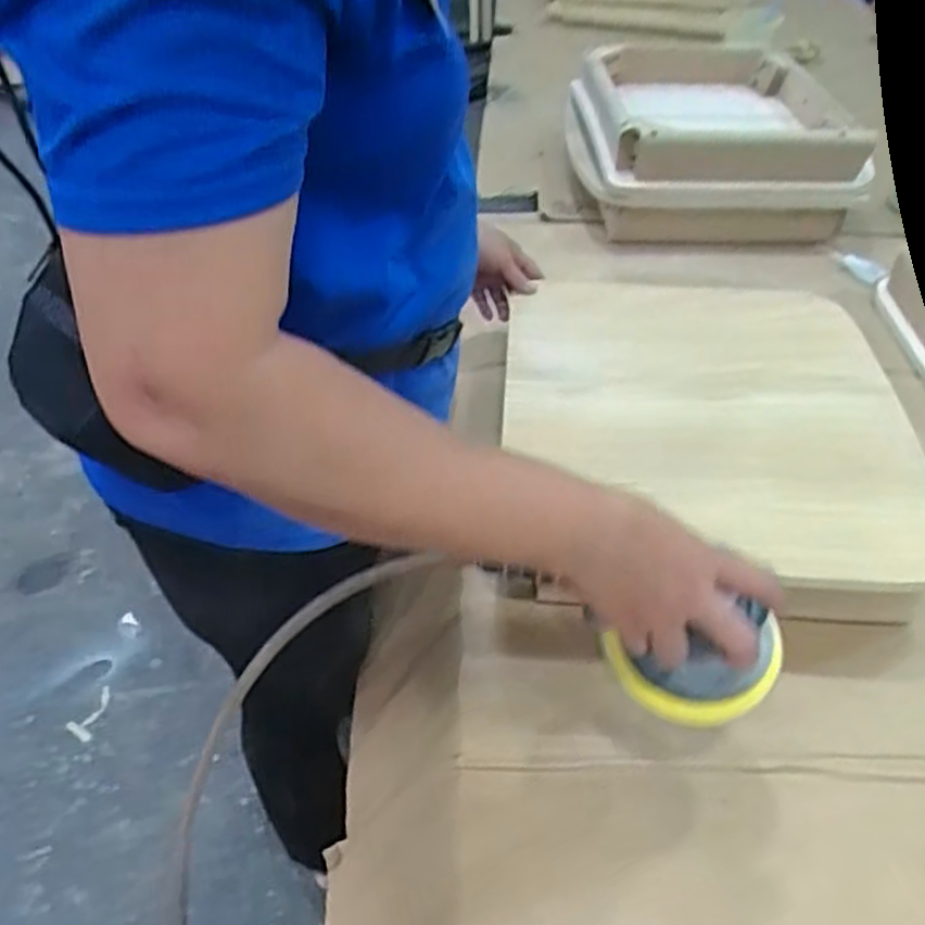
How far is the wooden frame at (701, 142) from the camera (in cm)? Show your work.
Edges: (565, 142), (875, 142)
Physical size: about 46.0 cm
Size in pixels = 875 - 565 = 310 px
Focal length: about 850 px
Depth = focal length * physical size / size in pixels = 850 * 46.0 / 310 = 126.1 cm
